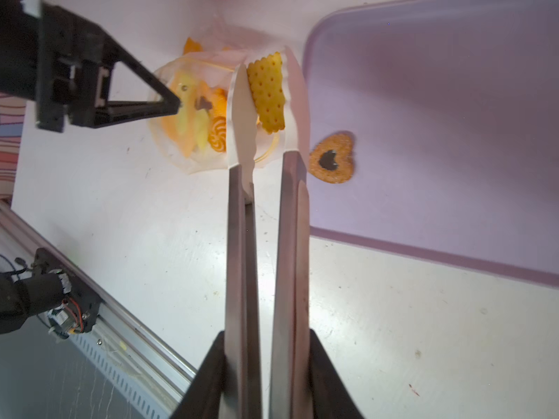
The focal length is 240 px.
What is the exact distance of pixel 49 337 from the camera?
459 mm

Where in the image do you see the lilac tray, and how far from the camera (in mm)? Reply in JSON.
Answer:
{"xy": [488, 109], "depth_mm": 222}

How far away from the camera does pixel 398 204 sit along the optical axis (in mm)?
248

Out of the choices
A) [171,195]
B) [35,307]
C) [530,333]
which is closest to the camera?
[530,333]

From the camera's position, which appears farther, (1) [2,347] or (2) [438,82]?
(1) [2,347]

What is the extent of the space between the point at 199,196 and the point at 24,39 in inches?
8.23

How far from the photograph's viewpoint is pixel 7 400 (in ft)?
1.694

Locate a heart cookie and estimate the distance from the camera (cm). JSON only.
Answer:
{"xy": [333, 163], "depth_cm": 26.2}

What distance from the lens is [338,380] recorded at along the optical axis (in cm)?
7.1

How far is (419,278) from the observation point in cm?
24.4

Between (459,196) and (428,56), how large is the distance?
0.131 m

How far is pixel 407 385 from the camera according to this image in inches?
9.86

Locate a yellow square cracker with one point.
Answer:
[268,95]

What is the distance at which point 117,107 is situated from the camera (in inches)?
8.20

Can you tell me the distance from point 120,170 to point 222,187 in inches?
7.82

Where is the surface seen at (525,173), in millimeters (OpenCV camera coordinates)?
(216, -30, 215)

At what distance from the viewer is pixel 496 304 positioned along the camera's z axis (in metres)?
0.225

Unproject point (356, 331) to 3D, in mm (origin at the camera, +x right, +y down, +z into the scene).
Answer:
(85, 127, 266)

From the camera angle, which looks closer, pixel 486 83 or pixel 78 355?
pixel 486 83

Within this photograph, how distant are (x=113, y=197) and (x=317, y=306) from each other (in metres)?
0.369
